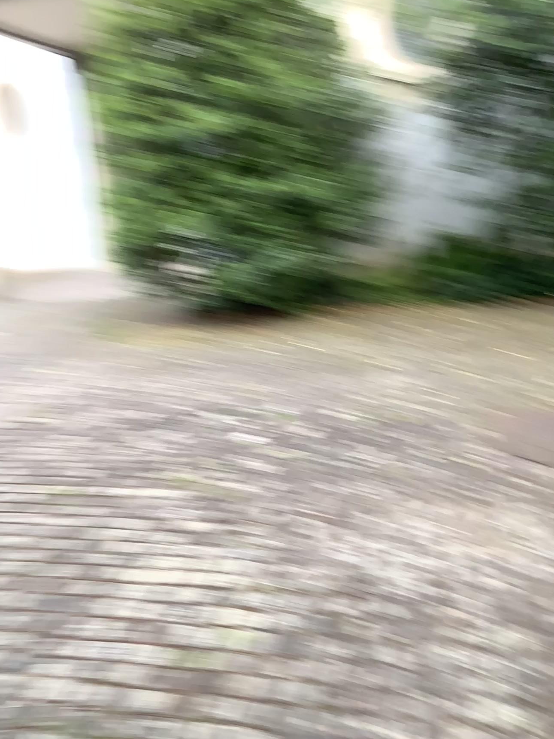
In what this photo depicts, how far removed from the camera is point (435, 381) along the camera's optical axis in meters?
4.97

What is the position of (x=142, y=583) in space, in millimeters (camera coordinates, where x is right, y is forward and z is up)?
(-526, 2674, -837)

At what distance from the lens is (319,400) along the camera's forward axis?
4715 millimetres

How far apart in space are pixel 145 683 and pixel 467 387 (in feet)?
10.7

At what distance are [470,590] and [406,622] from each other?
0.29 meters

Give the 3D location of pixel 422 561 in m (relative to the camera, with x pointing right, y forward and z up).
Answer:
(0.55, 2.63, -0.73)

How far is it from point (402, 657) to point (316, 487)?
4.32 ft

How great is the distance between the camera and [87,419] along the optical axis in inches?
187

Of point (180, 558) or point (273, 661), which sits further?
point (180, 558)

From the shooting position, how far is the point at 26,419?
489 cm

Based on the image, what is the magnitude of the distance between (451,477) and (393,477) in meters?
0.28

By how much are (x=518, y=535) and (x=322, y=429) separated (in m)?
1.60

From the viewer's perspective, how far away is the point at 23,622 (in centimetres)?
250

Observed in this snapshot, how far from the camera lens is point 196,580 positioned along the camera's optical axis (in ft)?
8.73

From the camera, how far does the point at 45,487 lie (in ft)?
12.1

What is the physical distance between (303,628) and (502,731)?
709 millimetres

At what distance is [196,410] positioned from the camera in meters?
4.74

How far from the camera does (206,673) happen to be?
2135mm

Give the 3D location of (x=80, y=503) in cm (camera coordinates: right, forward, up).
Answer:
(-99, 345, -68)
